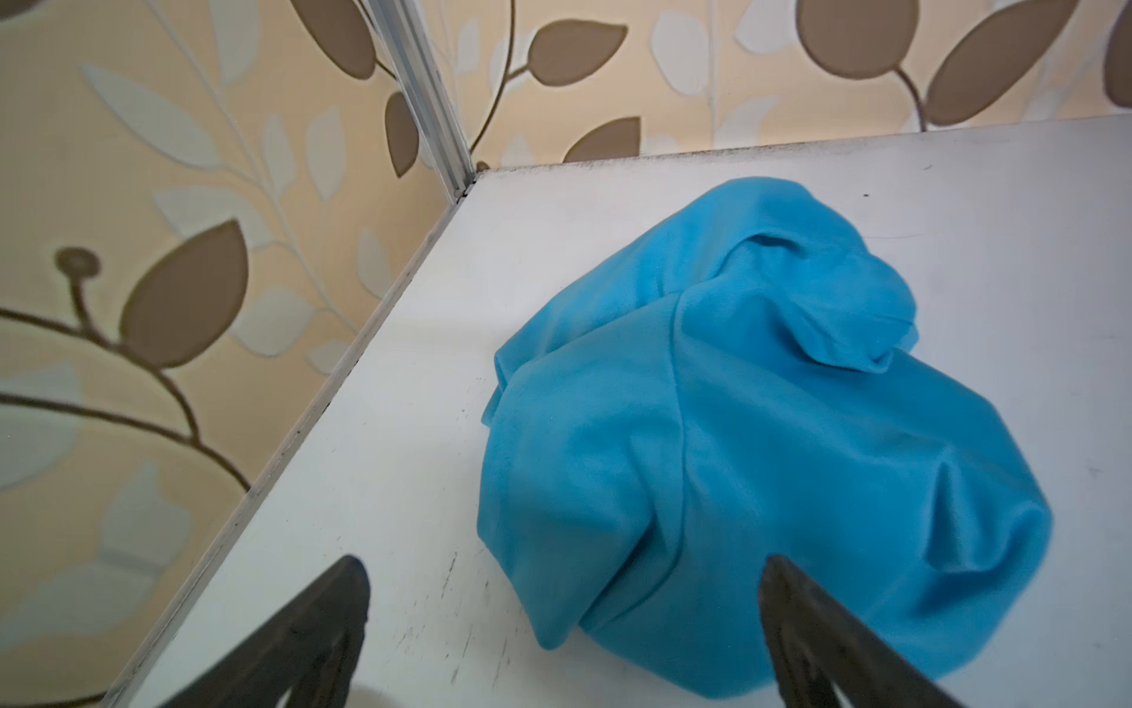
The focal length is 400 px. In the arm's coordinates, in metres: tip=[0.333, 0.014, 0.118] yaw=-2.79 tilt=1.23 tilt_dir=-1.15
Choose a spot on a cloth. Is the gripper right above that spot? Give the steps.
Cloth: at (717, 419)
Going straight down, the gripper lands at: (604, 660)
Gap right in the image ≈ 0.050 m
Gap up in the image ≈ 0.050 m
Image right, in the arm's axes = (cos(yaw), sin(yaw)) = (cos(-2.79), sin(-2.79)) = (-0.939, -0.344)
Image up, in the arm's axes = (-sin(yaw), cos(yaw)) = (0.344, -0.939)
Move = gap right * image right + gap up * image up = 0.050 * (-0.939, -0.344) + 0.050 * (0.344, -0.939) = (-0.030, -0.064) m
Target = tip + move = (0.333, 0.014) + (-0.030, -0.064) = (0.303, -0.050) m
Length of the move = sqrt((-0.030)^2 + (-0.064)^2) = 0.071 m
Lined up (within 0.02 m)? 0.071 >= 0.02, so no
